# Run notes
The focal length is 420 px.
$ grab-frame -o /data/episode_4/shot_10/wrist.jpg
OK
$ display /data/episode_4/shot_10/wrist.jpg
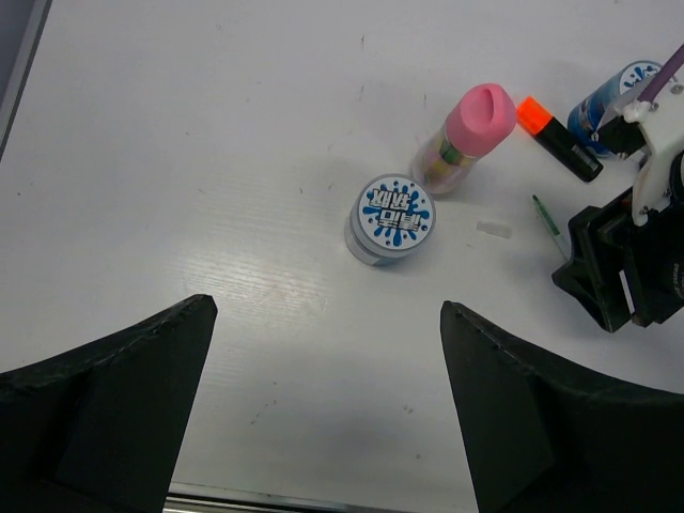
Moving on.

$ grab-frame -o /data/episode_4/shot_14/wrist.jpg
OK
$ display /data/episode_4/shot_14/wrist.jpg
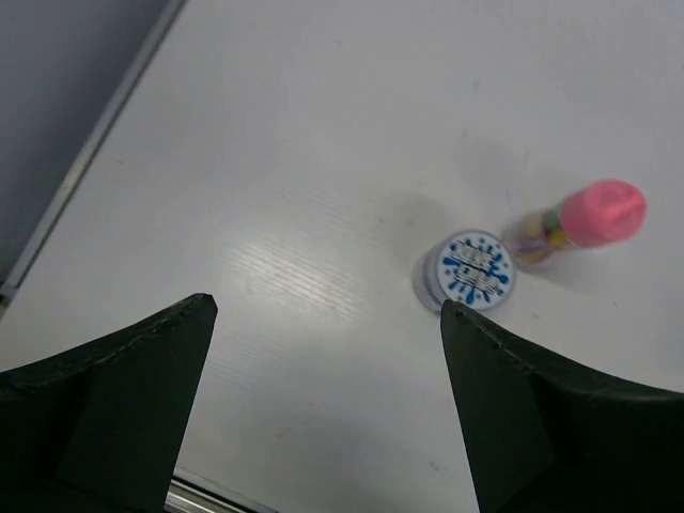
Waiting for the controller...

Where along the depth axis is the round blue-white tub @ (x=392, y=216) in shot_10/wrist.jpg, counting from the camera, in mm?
322
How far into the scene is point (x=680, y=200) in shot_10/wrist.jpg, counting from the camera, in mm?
250
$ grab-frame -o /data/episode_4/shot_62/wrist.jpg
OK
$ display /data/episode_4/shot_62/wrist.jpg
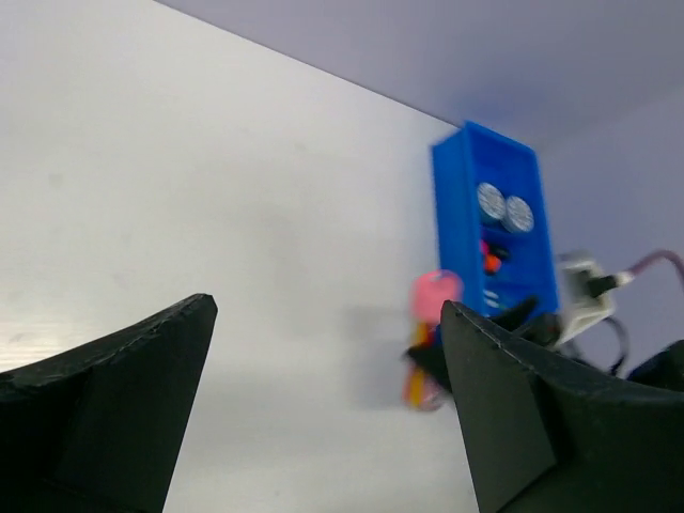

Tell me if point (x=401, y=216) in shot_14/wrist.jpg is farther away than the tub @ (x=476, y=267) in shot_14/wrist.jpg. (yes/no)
yes
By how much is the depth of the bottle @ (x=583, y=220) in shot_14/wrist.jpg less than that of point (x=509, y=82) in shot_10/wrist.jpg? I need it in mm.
158
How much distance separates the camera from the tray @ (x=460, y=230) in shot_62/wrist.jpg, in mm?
654
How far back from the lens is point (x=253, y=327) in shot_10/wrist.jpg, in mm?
363
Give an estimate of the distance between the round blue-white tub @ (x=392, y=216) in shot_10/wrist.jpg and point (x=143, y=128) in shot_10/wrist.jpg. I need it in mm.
244
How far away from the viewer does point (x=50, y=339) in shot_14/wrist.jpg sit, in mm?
351
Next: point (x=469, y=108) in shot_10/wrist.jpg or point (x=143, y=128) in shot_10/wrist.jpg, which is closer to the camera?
point (x=469, y=108) in shot_10/wrist.jpg
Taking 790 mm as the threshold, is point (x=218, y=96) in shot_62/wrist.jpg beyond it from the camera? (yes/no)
no
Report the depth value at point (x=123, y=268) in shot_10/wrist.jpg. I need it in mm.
359
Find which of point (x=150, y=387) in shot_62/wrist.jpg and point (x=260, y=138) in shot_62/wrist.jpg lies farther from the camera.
point (x=260, y=138) in shot_62/wrist.jpg
